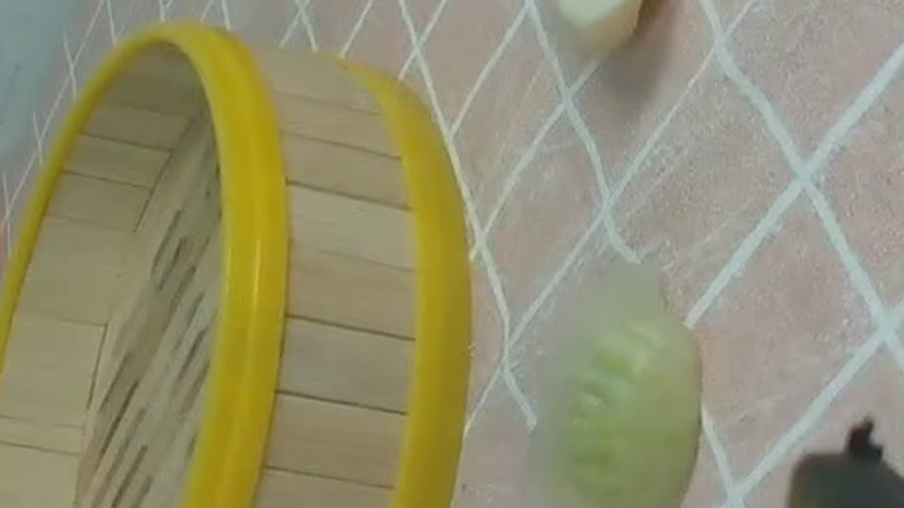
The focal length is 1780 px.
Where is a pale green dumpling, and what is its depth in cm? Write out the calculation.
Pixel: (617, 398)
Edge pixels: (533, 400), (701, 403)
Apparent span = √((701 - 533)² + (403 - 400)²) = 168 px
True span ≈ 3.4 cm
Distance = focal length · true span / apparent span = 1780 · 3.4 / 168 = 36.0 cm
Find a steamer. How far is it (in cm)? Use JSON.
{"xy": [335, 398], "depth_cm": 43.0}
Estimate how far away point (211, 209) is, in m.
0.554
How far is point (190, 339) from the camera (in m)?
0.536
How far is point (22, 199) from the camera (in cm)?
87.4
